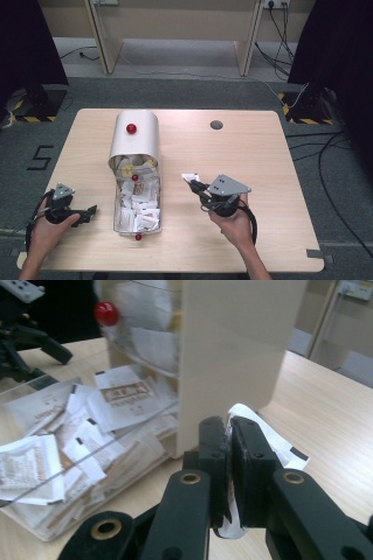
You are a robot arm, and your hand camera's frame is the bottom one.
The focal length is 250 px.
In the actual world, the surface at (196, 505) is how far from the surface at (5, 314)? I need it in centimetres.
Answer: Approx. 34.5 cm.
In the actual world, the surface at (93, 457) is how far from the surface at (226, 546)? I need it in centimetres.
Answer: Approx. 12.6 cm.
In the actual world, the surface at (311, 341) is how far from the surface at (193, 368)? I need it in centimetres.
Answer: Approx. 151.6 cm.
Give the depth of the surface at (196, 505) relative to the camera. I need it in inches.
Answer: Approx. 2.4 in.
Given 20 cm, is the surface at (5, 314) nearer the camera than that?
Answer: No.
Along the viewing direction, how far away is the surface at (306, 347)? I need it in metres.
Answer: Approx. 1.518 m.
